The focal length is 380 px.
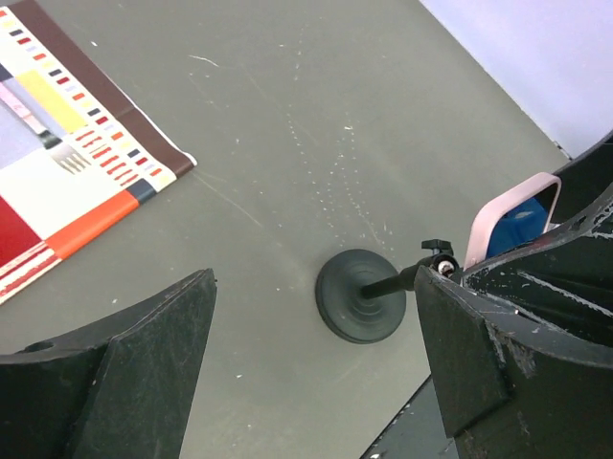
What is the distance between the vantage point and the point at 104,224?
39.1cm

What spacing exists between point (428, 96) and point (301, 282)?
38.6 cm

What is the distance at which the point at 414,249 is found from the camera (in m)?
0.496

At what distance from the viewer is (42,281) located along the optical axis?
36.4cm

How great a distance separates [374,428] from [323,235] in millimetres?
225

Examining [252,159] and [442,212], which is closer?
[252,159]

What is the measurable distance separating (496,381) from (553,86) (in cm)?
76.4

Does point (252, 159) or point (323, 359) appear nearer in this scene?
point (323, 359)

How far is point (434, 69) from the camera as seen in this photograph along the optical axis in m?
0.636

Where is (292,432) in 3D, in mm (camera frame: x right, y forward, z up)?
(-19, 379, -207)

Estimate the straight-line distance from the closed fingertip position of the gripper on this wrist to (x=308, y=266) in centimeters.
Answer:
29.8

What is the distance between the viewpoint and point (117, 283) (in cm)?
38.3

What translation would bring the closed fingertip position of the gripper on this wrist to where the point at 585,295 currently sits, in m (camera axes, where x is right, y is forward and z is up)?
(0.130, 0.028, -0.012)

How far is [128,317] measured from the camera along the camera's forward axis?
0.095 m

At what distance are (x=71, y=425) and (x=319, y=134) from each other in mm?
488

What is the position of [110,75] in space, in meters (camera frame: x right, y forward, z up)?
(-0.251, 0.463, 0.194)

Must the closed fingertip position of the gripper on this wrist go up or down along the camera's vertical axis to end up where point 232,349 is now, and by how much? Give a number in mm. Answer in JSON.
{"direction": "down", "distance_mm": 106}

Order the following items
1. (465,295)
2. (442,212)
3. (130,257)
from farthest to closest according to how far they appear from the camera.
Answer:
1. (442,212)
2. (130,257)
3. (465,295)

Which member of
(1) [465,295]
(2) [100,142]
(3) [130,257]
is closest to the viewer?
(1) [465,295]

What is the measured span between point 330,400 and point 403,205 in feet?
0.882

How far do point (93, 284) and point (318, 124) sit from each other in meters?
0.342

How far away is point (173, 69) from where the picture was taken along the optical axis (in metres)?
0.492

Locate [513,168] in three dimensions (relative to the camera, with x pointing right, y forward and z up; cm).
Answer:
(32.9, 60.4, 10.0)

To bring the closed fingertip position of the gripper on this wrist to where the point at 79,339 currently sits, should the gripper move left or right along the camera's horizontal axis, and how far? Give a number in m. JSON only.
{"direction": "left", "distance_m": 0.051}

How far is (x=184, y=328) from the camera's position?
115 millimetres

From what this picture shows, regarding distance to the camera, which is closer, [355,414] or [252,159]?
[355,414]

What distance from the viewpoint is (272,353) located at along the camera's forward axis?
0.401 meters
